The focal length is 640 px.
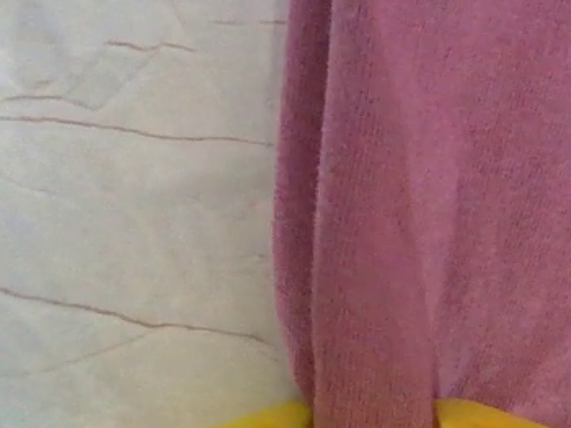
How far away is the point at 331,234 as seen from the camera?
0.080 metres

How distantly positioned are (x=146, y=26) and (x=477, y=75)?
4.2cm

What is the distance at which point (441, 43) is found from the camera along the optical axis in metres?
0.079

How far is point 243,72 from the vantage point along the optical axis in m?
0.077

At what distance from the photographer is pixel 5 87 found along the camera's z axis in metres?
0.073

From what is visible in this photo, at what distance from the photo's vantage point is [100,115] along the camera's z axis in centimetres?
7.6

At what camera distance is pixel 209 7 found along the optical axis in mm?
74

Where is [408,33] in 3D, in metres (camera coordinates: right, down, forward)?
(0.015, -0.022, 0.077)

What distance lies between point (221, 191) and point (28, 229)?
0.022 metres

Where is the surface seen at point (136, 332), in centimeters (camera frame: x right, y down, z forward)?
(-1.8, 1.5, 8.4)

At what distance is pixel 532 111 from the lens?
84 millimetres

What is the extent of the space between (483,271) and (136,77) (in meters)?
0.052

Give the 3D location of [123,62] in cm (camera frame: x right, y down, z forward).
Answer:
(-1.8, -1.7, 7.4)

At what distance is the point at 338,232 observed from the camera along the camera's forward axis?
0.080 metres

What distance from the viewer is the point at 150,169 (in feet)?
0.258

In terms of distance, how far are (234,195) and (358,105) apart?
19 mm

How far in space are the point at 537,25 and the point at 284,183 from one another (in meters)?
0.040

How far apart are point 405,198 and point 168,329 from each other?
0.035m
